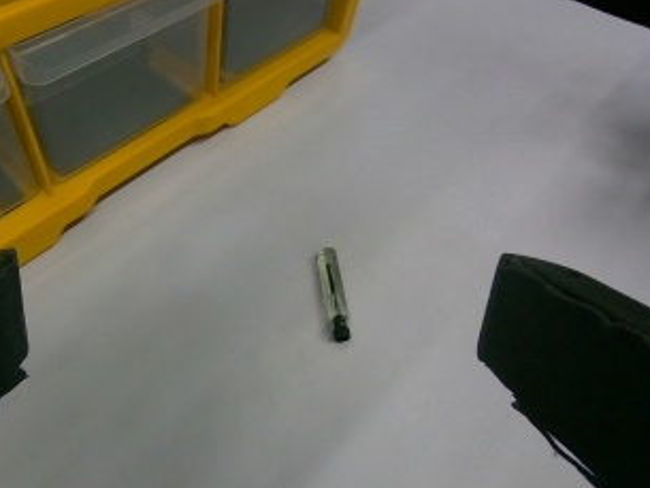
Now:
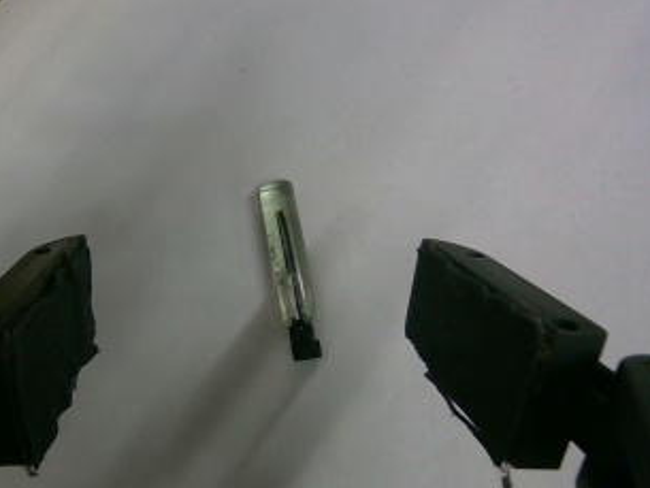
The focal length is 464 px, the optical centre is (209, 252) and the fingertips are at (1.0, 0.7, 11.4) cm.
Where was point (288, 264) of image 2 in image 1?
[332, 290]
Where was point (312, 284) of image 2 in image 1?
[346, 304]
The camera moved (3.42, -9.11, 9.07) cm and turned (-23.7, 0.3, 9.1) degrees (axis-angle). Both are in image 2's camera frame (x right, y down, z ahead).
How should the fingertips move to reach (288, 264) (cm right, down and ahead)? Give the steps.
Same point in image 1: (332, 290)
Lens distortion: small
With the camera's turn undone = (332, 290) rotated by (23.7, -0.3, -9.1) degrees = (326, 71)
Parallax in y = 71 - 264 = -193 px
Pixels from centre = 71 - 252 = -181 px
Depth = (focal length * move down - pixels from centre * move ahead) / parallax = (464 * (-9.11) - (-181) * 9.07) / (-193) = (-4227.04 - (-1641.67)) / (-193) = -2585.37 / (-193) = 13.4 cm
Right of the camera = (x - centre x) * depth / focal length = (288 - 209) * 13.4 / 464 = 2.3 cm
Down from the camera = (y - centre y) * depth / focal length = (264 - 252) * 13.4 / 464 = 0.3 cm
Offset = (right, down, depth) - fingertips = (2.3, 0.3, 13.4) - (1.0, 0.7, 11.4) = (1.3, -0.4, 2.0) cm
Would closing now pinch that exact spot? no
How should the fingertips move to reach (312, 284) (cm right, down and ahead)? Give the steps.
Same point in image 1: (346, 304)
Lens distortion: small
With the camera's turn undone = (346, 304) rotated by (23.7, -0.3, -9.1) degrees = (341, 84)
Parallax in y = 84 - 284 = -200 px
Pixels from centre = 84 - 252 = -168 px
Depth = (focal length * move down - pixels from centre * move ahead) / parallax = (464 * (-9.11) - (-168) * 9.07) / (-200) = (-4227.04 - (-1523.76)) / (-200) = -2703.28 / (-200) = 13.5 cm
Right of the camera = (x - centre x) * depth / focal length = (312 - 209) * 13.5 / 464 = 3.0 cm
Down from the camera = (y - centre y) * depth / focal length = (284 - 252) * 13.5 / 464 = 0.9 cm
Offset = (right, down, depth) - fingertips = (3.0, 0.9, 13.5) - (1.0, 0.7, 11.4) = (2.0, 0.2, 2.1) cm
Would closing now pinch that exact spot? no
